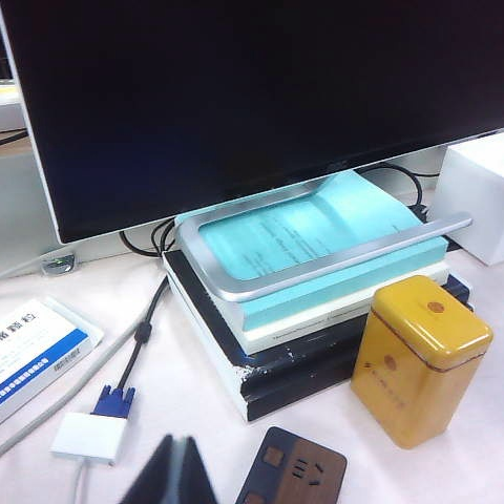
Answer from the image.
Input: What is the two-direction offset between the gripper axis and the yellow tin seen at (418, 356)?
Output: The in-plane displacement from the gripper axis to the yellow tin seen at (418, 356) amounts to 15.7 cm right and 17.1 cm down.
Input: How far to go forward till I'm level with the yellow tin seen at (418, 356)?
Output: I'd say 22.4 cm.
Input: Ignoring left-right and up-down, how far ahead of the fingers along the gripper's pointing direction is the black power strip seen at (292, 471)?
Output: Roughly 18.8 cm.
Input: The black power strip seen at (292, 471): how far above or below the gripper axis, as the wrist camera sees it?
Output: Estimate: 26.2 cm down.
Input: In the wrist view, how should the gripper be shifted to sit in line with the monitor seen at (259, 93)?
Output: The offset is 3.4 cm right and 0.6 cm up.
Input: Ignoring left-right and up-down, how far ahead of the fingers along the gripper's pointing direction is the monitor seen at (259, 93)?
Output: About 33.2 cm along the axis.
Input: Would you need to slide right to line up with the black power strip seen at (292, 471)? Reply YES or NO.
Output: YES
